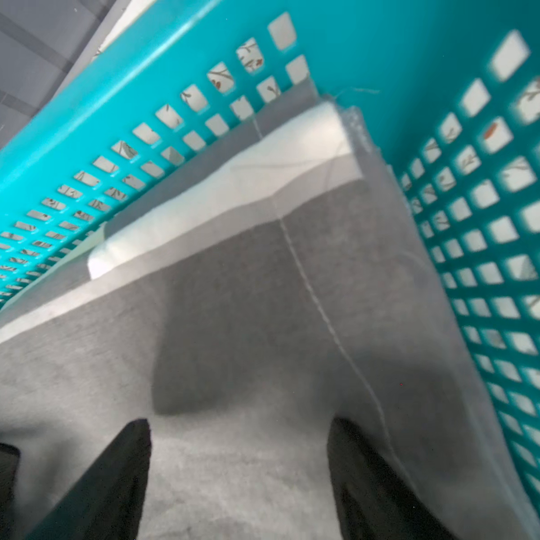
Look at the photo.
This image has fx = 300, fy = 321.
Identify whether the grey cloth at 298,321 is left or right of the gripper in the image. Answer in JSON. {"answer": "right"}
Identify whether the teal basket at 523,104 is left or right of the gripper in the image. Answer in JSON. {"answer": "right"}
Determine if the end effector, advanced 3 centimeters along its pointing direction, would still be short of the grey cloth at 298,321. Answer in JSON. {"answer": false}
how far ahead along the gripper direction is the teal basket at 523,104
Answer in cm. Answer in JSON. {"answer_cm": 0.8}
